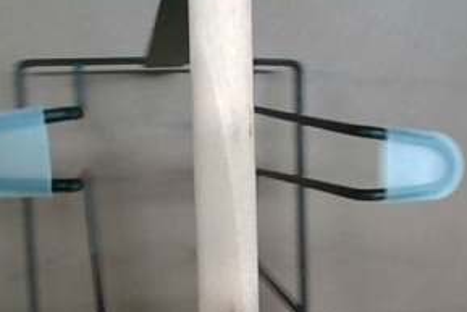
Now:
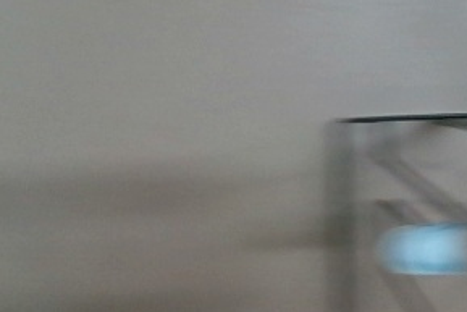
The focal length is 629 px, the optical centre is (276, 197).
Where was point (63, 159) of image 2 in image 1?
out of view
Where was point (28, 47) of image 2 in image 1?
out of view
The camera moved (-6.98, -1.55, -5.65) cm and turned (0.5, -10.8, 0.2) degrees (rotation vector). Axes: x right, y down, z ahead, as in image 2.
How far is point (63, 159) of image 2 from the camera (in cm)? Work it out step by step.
In image 1: out of view, so can't triangulate
Depth by eye ≈ 38.6 cm
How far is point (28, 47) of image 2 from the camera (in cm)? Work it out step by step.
In image 1: out of view, so can't triangulate
Depth by eye ≈ 37.3 cm
